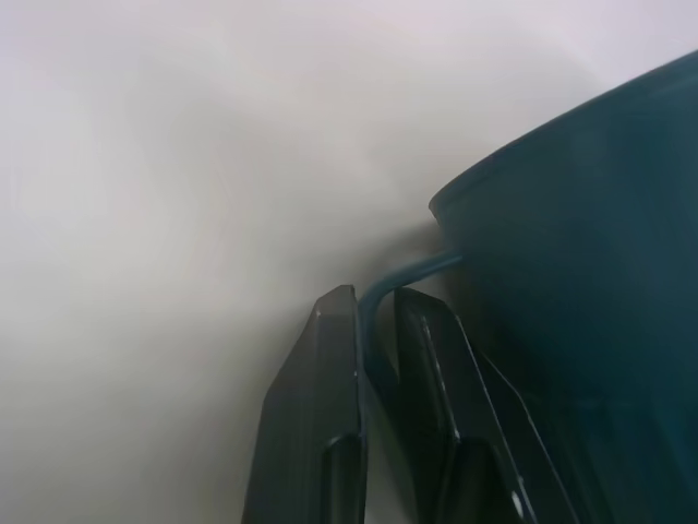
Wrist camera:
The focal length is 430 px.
(1) Tell me how much more distant the surface at (324, 270) is than the surface at (302, 358). Tell me briefly.
Solution: Just about 3.6 centimetres.
(2) Give me the range from the camera to the surface at (343, 204). Tell me briefly.
Solution: 10.7 centimetres, roughly.
(3) Is the surface at (279, 165) nearer than 8 centimetres to the camera or not? True or false?
Solution: False
(4) Which is nearer to the camera, would you say: the surface at (345, 128) or the surface at (348, 321)? Tell me briefly.
Solution: That would be the surface at (348, 321).
(5) Less than 5 centimetres between the lens and the surface at (469, 336)? True or false?
Solution: False
